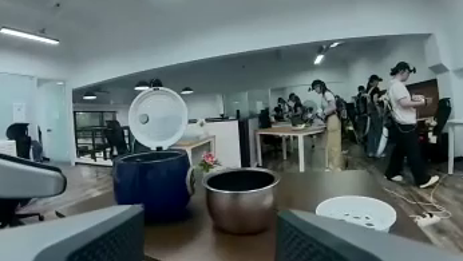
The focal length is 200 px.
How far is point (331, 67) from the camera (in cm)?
455.7
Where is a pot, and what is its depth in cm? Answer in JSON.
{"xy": [241, 200], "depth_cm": 48.8}
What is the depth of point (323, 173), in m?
0.907
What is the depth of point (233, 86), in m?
5.233
